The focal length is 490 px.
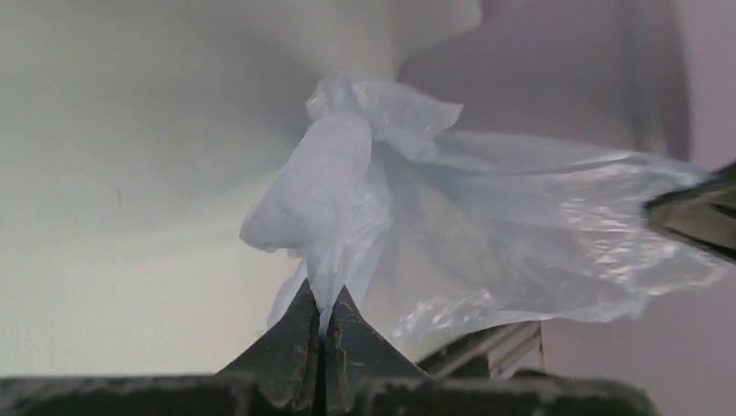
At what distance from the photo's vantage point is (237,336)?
417 mm

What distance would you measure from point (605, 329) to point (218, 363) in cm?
67.8

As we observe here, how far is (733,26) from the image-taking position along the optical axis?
0.695 meters

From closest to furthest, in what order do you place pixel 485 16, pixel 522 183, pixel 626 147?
1. pixel 522 183
2. pixel 626 147
3. pixel 485 16

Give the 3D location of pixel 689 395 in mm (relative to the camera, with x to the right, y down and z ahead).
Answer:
(485, 286, 768)

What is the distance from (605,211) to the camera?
0.943ft

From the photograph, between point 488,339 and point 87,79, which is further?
point 488,339

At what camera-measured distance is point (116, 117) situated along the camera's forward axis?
1.164ft

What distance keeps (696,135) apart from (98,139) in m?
0.764

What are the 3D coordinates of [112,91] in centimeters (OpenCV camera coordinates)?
(-19.0, -8.7, 35.5)

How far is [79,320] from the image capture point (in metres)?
0.319

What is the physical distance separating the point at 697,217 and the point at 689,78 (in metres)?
0.547

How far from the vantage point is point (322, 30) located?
0.541 metres

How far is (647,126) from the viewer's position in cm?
44.0

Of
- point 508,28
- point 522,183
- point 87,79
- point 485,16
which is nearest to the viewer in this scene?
point 522,183

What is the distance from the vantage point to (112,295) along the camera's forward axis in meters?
0.338

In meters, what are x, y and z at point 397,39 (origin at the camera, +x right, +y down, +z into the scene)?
(0.036, -0.216, 0.648)

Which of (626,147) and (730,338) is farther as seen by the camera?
(730,338)

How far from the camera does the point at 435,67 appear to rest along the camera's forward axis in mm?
599

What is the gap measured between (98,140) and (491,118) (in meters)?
0.379

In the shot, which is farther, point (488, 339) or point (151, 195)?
point (488, 339)

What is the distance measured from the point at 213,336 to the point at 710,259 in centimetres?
35.0

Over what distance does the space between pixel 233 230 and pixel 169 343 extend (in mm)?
109
